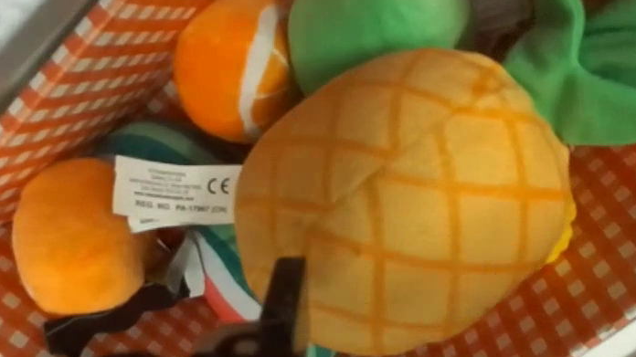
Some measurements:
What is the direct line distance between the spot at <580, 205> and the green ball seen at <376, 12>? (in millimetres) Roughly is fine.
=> 107
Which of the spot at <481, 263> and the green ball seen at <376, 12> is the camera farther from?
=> green ball seen at <376, 12>
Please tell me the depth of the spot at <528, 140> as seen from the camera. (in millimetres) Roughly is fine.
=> 169
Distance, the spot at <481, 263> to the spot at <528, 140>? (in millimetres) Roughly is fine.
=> 34
